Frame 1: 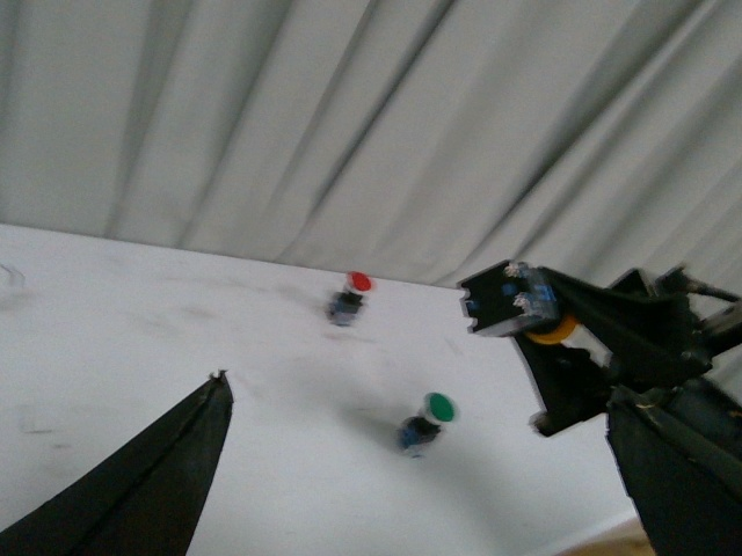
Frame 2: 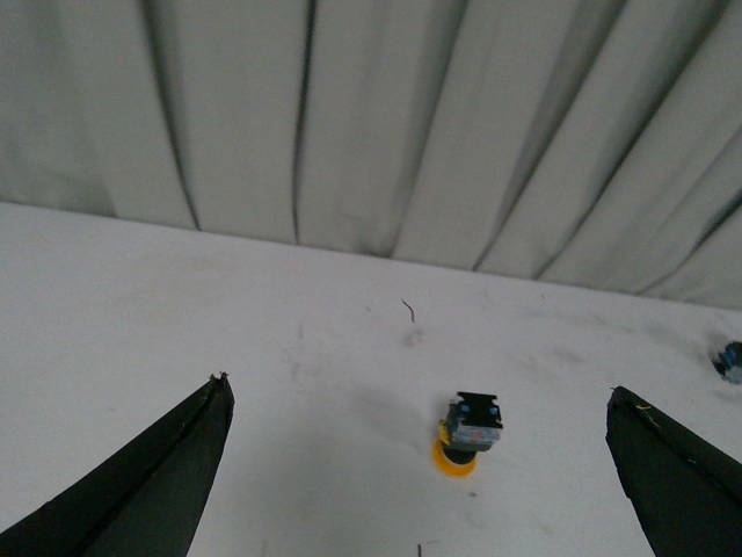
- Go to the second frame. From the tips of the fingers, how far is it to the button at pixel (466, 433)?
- 26.4cm
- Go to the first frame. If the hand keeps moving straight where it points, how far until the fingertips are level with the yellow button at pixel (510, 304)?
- 14.2cm
